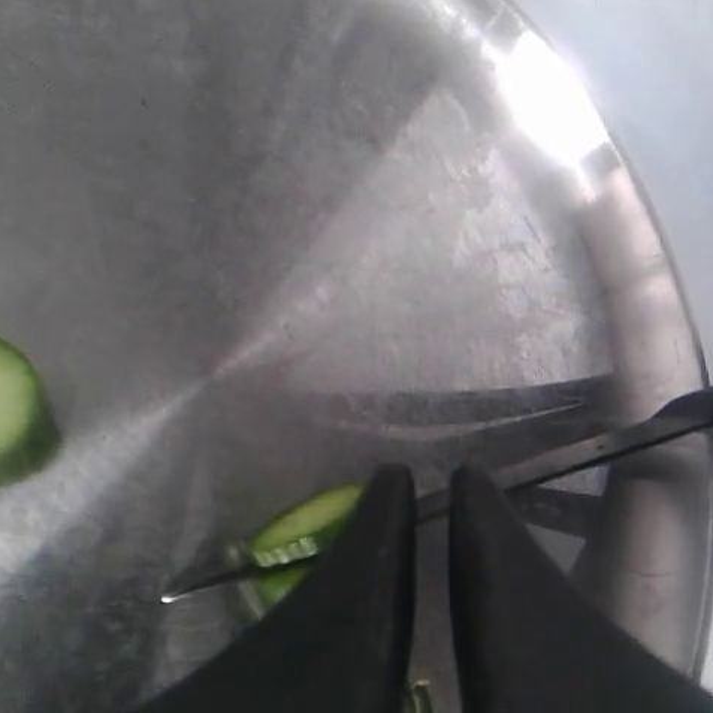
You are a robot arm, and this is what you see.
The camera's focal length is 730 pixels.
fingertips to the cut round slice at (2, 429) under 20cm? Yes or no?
yes
